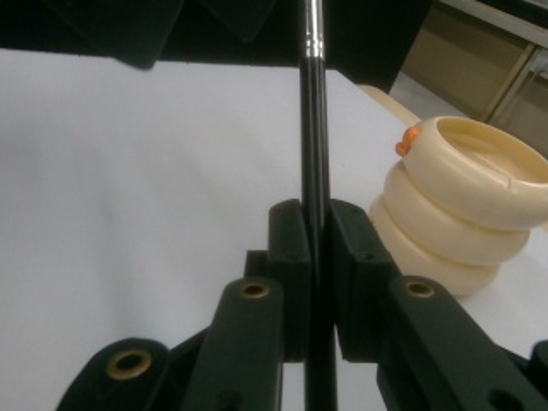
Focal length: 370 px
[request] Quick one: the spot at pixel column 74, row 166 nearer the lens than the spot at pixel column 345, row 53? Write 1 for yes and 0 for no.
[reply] 1
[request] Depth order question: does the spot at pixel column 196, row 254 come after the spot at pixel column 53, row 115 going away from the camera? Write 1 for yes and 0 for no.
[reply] 0
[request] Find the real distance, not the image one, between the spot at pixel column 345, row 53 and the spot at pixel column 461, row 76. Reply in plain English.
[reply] The distance separating the spot at pixel column 345, row 53 and the spot at pixel column 461, row 76 is roughly 78 cm.
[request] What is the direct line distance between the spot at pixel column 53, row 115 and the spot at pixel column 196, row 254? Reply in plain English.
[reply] Measured point to point, the spot at pixel column 53, row 115 and the spot at pixel column 196, row 254 are 19 cm apart.
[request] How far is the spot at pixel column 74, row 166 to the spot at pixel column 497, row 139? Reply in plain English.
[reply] The direct distance between the spot at pixel column 74, row 166 and the spot at pixel column 497, row 139 works out to 31 cm.
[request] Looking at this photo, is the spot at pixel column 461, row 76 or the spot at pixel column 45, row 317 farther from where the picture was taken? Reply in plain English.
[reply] In terms of distance to the camera, between the spot at pixel column 461, row 76 and the spot at pixel column 45, row 317 the larger belongs to the spot at pixel column 461, row 76.
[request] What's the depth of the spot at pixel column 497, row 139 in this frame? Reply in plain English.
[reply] The distance between the lens and the spot at pixel column 497, row 139 is 27 cm.
